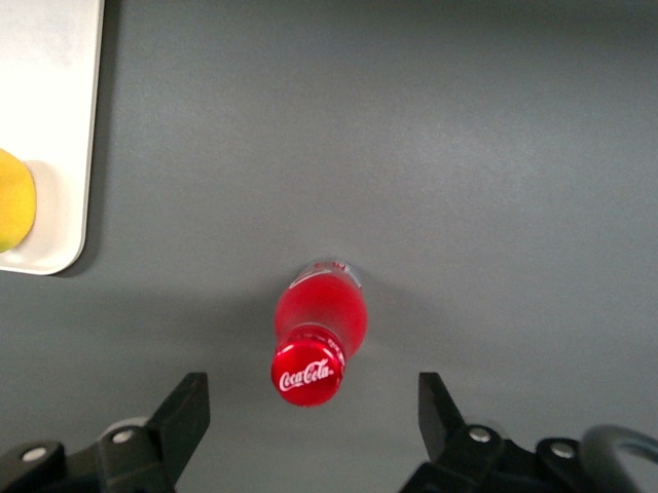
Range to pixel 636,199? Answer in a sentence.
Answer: The depth is 0.315m.
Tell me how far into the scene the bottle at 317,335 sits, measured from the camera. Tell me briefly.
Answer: About 0.147m from the camera.
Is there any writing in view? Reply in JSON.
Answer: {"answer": "yes"}
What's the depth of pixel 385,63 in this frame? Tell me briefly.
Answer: About 0.313m from the camera.
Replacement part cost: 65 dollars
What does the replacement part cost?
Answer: 65 dollars
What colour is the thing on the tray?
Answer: Yellow
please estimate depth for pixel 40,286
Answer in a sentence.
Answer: I'd estimate 0.331m.
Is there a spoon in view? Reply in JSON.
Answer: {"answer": "no"}
